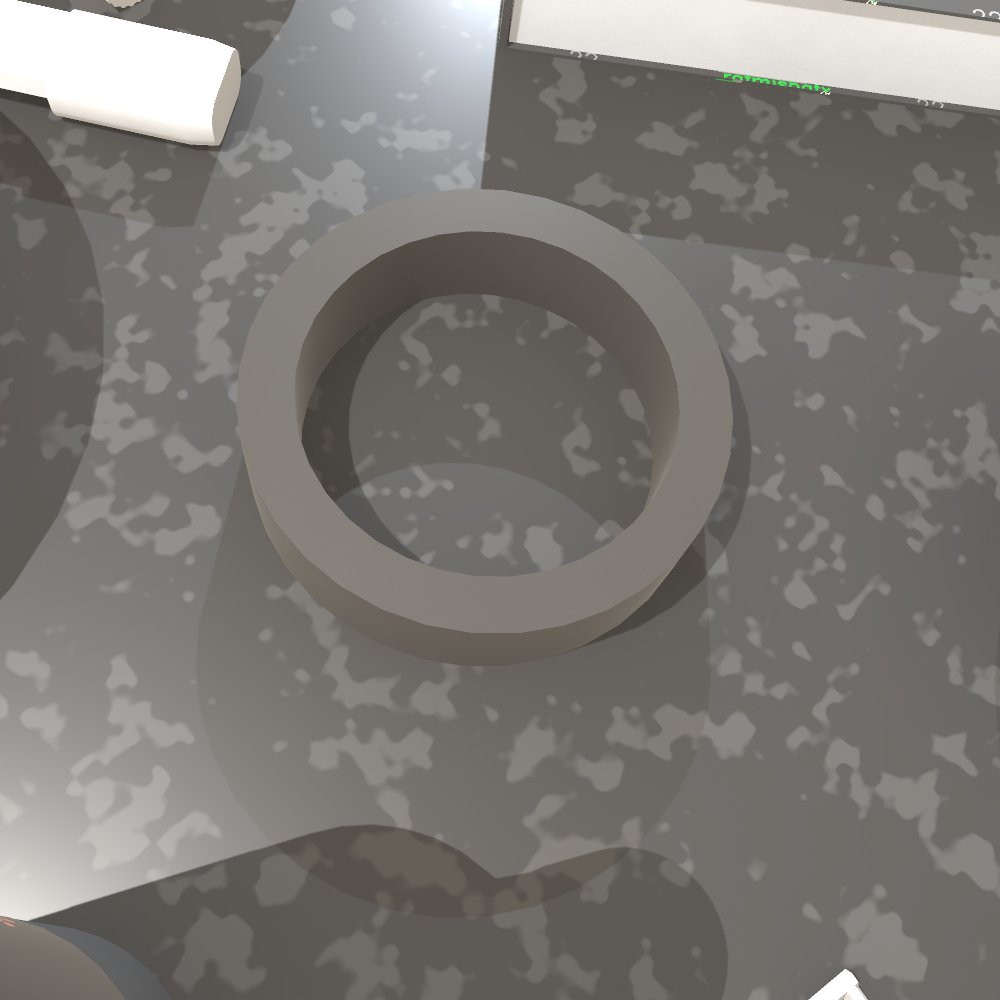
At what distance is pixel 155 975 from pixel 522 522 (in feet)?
0.361

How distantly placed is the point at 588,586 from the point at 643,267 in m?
0.072

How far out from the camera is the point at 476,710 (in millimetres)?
227

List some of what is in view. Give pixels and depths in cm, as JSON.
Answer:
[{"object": "plug", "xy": [120, 72], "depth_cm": 25.9}]

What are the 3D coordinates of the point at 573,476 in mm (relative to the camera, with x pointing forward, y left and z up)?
(249, -16, 5)

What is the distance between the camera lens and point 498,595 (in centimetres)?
21.2

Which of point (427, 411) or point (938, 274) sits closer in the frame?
point (427, 411)

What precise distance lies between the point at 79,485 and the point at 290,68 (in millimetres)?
118

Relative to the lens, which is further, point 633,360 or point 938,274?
point 938,274

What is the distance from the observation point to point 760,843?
0.223 metres

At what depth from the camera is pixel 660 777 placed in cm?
22.6

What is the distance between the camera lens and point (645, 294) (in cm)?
24.0

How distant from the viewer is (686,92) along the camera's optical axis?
11.53 inches

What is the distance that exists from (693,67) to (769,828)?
18.8 centimetres

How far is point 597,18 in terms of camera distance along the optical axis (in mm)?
283

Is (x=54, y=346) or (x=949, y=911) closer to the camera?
(x=949, y=911)

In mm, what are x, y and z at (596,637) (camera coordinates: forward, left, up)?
(235, -20, -28)

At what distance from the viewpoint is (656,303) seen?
0.785ft
